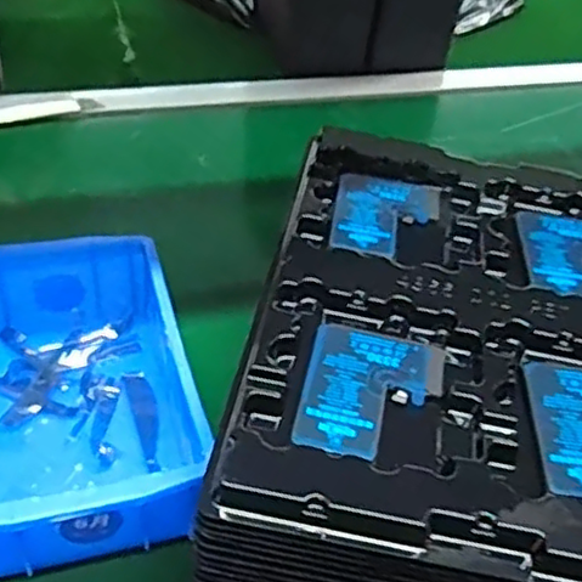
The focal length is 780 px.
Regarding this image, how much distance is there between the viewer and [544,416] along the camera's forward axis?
340 millimetres

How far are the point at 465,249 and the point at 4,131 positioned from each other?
1.540 ft

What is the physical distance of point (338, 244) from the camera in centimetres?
41.6

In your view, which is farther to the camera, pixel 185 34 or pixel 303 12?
pixel 185 34

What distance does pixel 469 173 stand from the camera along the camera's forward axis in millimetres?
477

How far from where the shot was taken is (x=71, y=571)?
39.0cm

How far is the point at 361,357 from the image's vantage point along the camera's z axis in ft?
1.16

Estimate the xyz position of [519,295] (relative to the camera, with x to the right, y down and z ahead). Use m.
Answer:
(0.116, 0.003, 0.393)

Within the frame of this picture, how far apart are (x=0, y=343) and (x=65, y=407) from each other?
0.07 meters

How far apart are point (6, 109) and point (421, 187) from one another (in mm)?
431

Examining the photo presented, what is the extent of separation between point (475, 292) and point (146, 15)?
25.90 inches

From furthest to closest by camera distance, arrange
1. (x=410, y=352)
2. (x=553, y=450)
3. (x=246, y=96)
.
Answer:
(x=246, y=96) > (x=410, y=352) > (x=553, y=450)

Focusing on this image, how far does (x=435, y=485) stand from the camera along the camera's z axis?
0.29m

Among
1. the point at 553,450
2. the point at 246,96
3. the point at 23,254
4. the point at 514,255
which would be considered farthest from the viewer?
the point at 246,96

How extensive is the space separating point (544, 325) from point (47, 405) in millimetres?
285

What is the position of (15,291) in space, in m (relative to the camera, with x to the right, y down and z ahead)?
(-0.173, 0.001, 0.496)

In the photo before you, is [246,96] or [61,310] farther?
[246,96]

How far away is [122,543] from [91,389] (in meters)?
0.11

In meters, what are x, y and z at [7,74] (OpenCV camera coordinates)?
(-0.277, -0.211, 0.788)

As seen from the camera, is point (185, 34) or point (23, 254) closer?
point (23, 254)

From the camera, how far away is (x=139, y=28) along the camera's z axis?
34.73 inches

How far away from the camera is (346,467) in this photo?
296 mm

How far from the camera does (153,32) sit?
88.1 centimetres
